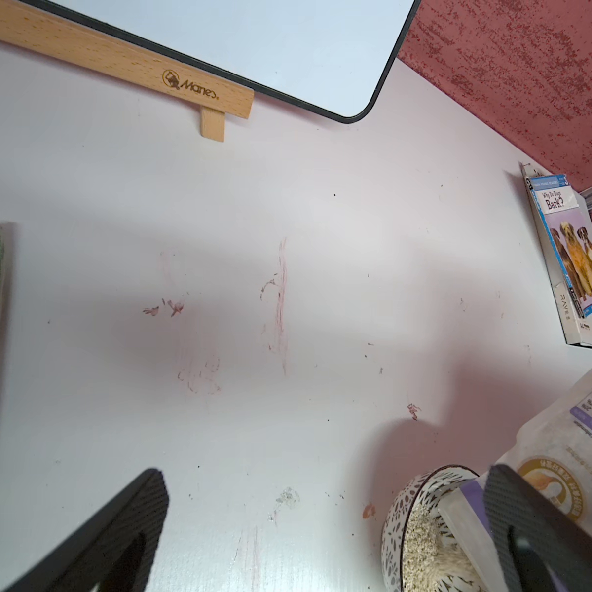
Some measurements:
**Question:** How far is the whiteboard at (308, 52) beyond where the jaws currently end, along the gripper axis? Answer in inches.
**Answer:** The axial distance from the jaws to the whiteboard at (308, 52) is 9.8 inches.

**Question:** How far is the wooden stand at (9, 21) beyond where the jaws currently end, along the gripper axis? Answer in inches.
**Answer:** The axial distance from the jaws to the wooden stand at (9, 21) is 6.4 inches.

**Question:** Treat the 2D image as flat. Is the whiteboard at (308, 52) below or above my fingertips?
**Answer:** In the 2D image, the whiteboard at (308, 52) is above the fingertips.

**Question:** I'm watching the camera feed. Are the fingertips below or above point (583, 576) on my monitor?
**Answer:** The fingertips appear above point (583, 576) in the image.

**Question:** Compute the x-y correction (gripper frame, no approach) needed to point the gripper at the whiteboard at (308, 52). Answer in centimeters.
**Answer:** The in-plane displacement from the gripper axis to the whiteboard at (308, 52) amounts to 1.4 centimeters to the left and 12.8 centimeters up.

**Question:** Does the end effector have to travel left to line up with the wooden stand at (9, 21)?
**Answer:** Yes.

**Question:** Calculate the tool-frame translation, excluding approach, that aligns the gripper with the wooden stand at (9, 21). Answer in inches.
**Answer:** Aligning the claw with the wooden stand at (9, 21) in the gripper's frame takes 6.9 inches to the left and 5.2 inches up.

